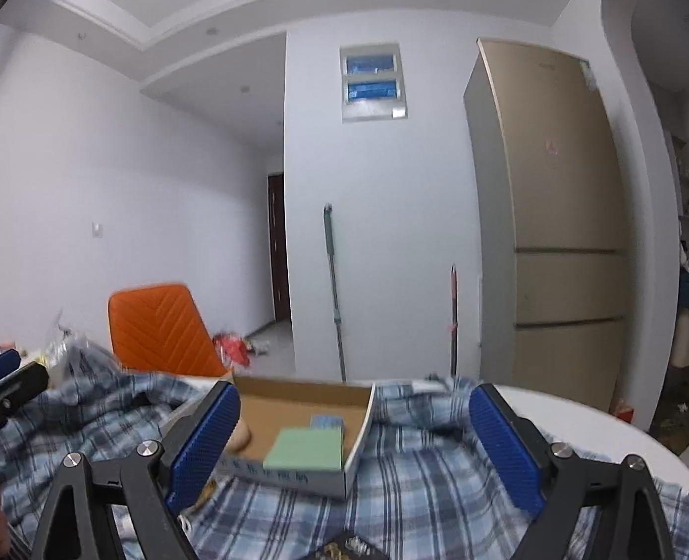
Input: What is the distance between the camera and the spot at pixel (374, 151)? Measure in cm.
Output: Roughly 139.7 cm.
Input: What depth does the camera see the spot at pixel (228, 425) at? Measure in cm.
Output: Roughly 9.5 cm.
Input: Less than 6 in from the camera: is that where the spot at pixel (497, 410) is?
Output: Yes.
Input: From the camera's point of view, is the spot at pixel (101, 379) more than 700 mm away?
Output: No.
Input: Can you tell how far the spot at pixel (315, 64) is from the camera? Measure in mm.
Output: Roughly 1393 mm.
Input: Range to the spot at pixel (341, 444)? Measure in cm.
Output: Roughly 26.9 cm.
